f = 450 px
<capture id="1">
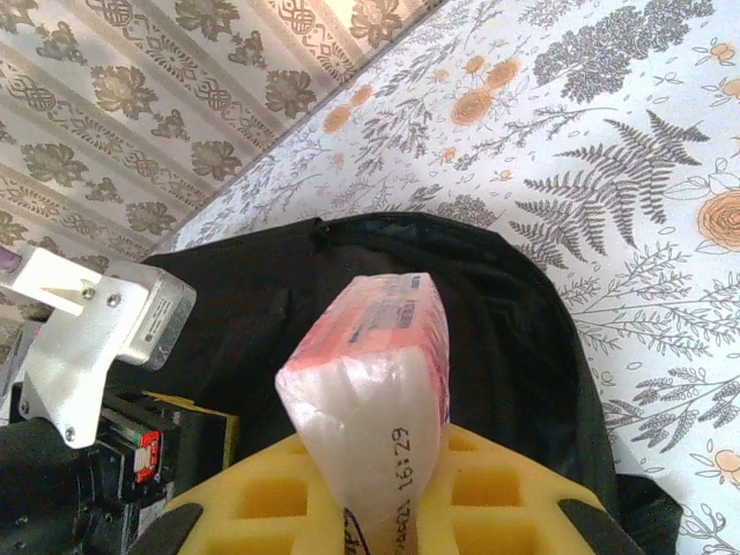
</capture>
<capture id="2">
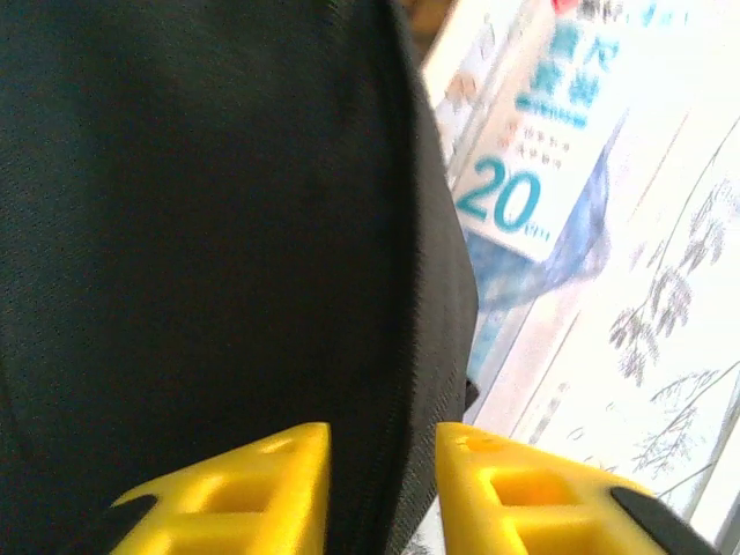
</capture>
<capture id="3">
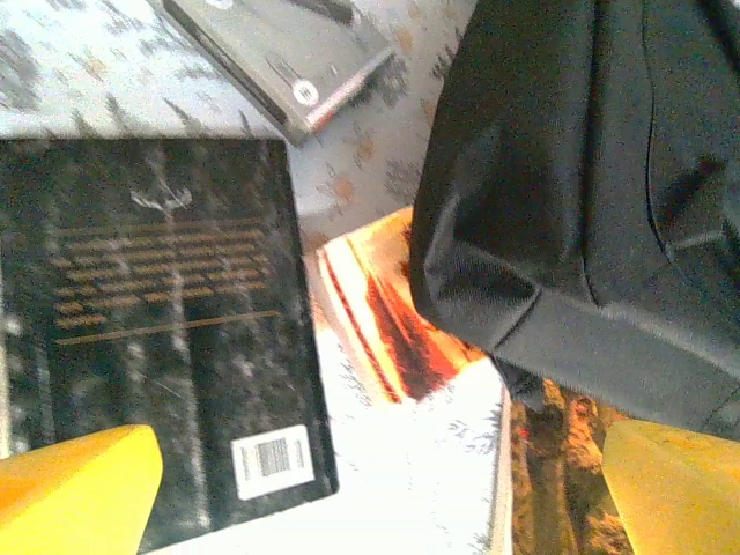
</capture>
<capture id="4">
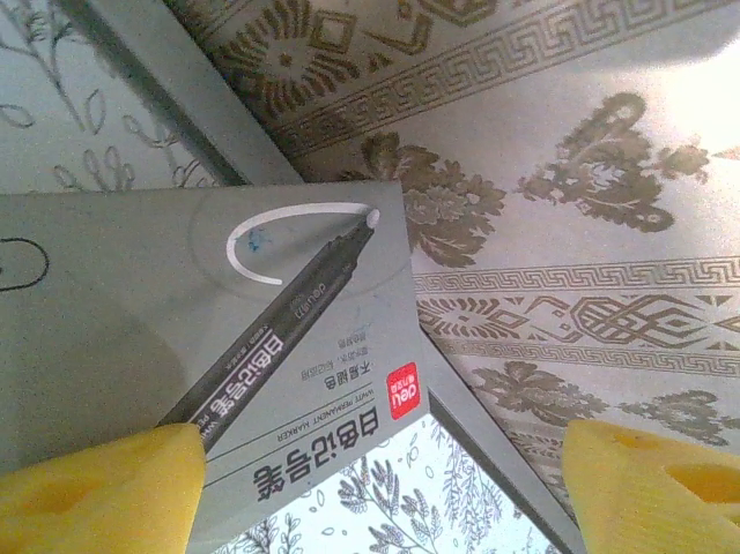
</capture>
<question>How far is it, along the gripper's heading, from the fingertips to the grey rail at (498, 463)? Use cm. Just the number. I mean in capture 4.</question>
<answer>12.3</answer>
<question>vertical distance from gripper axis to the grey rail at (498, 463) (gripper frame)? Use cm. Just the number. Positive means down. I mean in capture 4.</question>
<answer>+14.5</answer>
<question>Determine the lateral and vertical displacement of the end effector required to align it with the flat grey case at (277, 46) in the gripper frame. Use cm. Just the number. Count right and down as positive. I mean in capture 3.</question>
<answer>[-5.7, -7.9]</answer>
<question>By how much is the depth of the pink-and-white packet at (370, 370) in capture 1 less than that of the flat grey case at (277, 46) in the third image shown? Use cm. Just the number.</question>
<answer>18.9</answer>
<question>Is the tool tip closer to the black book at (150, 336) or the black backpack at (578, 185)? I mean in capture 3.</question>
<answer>black backpack</answer>
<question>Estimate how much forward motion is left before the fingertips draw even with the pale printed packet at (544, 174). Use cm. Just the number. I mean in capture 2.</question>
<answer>11.6</answer>
